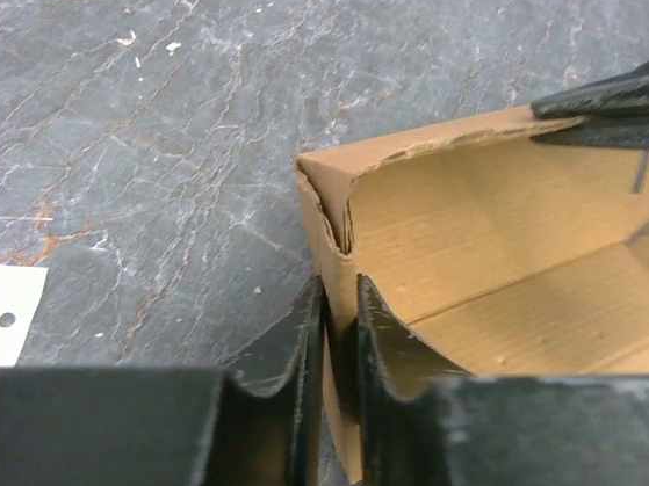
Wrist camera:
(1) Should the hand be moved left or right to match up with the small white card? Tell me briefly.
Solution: Looks like left.
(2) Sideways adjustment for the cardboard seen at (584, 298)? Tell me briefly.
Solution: Maybe 121 millimeters right.
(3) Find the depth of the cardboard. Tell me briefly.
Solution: About 225 millimeters from the camera.
